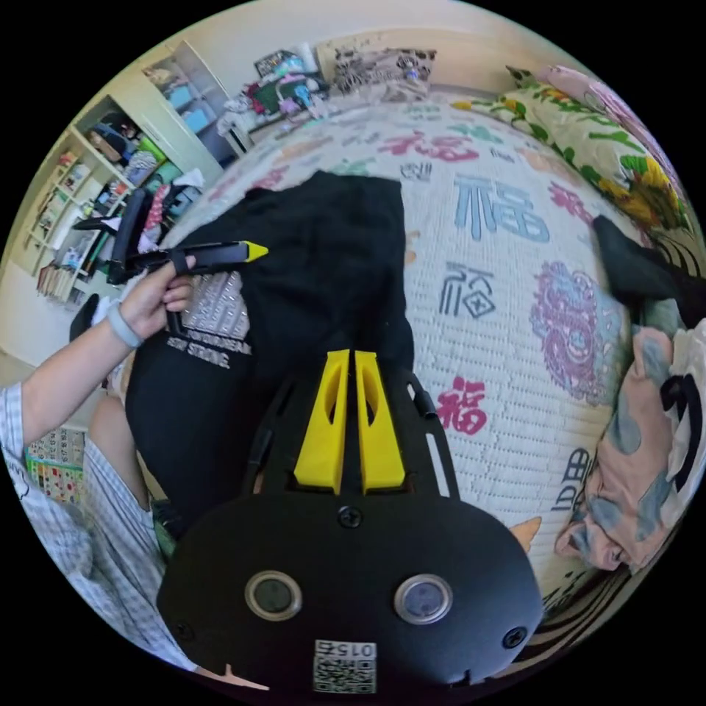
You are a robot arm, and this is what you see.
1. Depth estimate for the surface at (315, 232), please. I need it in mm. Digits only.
235
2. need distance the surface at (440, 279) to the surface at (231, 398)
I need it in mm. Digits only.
270
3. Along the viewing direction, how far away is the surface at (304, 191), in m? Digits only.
0.268
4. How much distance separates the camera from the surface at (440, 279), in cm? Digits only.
19.4
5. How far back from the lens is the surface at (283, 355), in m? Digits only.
0.209
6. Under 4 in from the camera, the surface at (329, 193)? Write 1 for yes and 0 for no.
0
